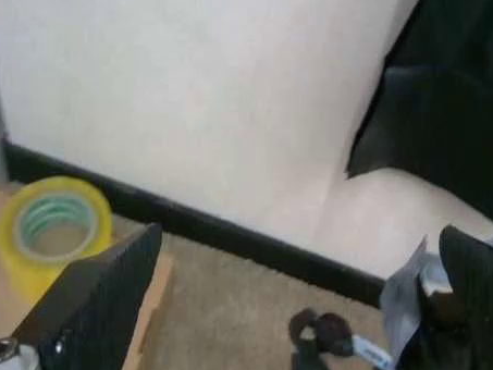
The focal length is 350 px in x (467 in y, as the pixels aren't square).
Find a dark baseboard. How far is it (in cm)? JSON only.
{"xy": [27, 165], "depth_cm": 51.8}
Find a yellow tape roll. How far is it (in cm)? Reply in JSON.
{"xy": [59, 201], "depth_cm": 43.1}
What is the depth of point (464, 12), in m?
0.334
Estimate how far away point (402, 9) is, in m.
0.368
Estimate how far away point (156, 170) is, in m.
0.522
